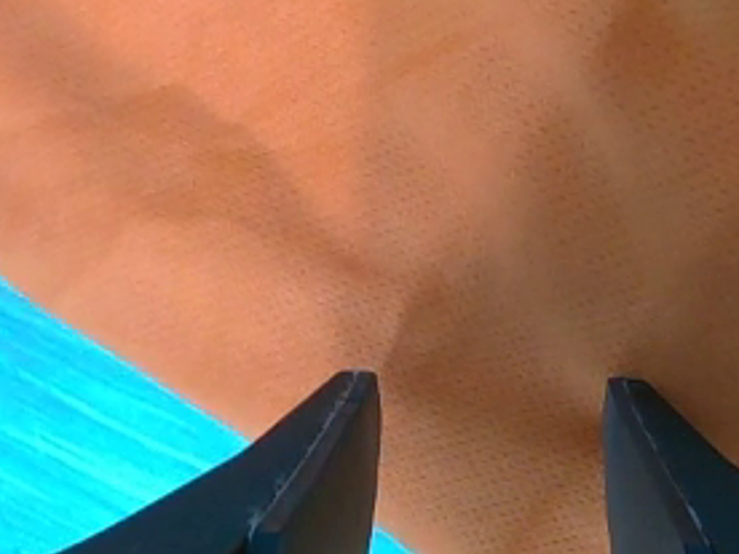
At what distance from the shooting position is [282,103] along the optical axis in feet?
0.54

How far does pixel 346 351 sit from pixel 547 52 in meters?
0.06

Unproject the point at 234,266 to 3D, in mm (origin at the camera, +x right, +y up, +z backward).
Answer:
(-22, 2, -176)

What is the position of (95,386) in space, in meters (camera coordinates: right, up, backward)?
(-0.056, -0.023, -0.224)

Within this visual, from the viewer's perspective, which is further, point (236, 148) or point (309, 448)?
point (236, 148)

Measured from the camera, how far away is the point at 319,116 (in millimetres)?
160

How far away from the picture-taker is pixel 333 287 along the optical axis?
16.6 cm

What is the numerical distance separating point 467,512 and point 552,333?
0.120 ft

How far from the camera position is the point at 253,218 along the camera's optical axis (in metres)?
0.17

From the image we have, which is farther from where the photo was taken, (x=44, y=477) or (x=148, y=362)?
(x=44, y=477)

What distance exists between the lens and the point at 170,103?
0.576ft

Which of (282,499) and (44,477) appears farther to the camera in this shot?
(44,477)

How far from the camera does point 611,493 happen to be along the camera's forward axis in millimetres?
137

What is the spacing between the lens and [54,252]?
0.20 meters

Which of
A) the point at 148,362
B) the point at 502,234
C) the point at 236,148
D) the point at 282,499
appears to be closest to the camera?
the point at 282,499

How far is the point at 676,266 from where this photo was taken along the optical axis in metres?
0.13

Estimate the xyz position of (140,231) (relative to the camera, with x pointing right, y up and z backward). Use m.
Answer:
(-0.039, 0.008, -0.186)

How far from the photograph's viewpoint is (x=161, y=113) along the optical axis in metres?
0.18

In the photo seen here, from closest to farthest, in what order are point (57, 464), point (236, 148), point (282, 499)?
point (282, 499)
point (236, 148)
point (57, 464)

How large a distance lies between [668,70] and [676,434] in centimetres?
4.5

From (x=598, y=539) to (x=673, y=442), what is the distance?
52 millimetres

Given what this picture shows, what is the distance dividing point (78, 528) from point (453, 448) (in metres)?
0.12

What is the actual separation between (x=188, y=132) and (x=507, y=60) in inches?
2.37
